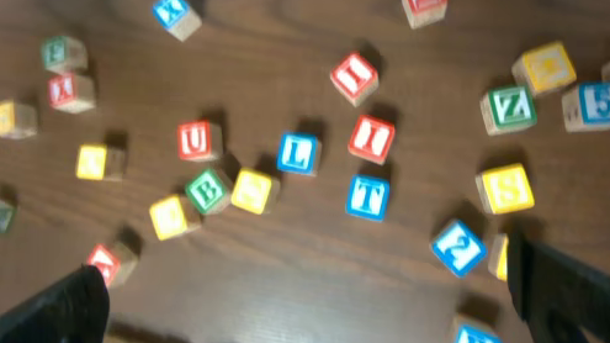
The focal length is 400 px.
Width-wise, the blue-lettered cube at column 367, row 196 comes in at 3 cm.
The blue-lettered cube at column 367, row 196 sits 32 cm from the camera.
